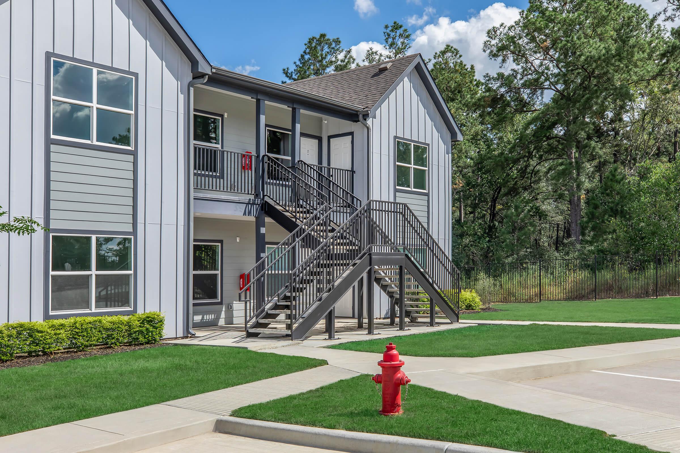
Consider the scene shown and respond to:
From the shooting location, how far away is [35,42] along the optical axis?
40.4 ft

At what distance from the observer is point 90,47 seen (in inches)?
520

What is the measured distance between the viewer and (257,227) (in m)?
16.7

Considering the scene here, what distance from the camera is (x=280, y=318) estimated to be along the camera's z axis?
19.9 metres

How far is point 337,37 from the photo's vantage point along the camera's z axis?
162 feet

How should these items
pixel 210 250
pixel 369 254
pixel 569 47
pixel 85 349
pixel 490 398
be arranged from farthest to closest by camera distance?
pixel 569 47, pixel 210 250, pixel 369 254, pixel 85 349, pixel 490 398

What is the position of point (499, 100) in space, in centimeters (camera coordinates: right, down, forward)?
(930, -734, 3753)

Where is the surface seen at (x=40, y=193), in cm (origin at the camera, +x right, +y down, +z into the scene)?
(-574, -64, 1230)

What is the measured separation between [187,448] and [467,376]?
450cm

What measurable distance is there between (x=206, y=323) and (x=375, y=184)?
668cm

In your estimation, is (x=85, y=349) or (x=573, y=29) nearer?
(x=85, y=349)

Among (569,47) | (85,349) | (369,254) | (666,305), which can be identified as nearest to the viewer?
(85,349)

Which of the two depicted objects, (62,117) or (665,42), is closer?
(62,117)

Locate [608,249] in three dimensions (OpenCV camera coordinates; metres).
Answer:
(13.91, 1.20, 33.25)

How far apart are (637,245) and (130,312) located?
26.3m

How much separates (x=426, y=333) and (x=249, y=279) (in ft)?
18.3

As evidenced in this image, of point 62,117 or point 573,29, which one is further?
point 573,29

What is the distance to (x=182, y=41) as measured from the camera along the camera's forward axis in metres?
14.6

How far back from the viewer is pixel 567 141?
35.0m

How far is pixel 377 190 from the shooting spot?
2025 centimetres

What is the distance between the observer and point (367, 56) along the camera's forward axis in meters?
49.8

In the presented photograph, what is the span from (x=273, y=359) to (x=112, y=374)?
8.40ft

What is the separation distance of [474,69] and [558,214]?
38.6 ft
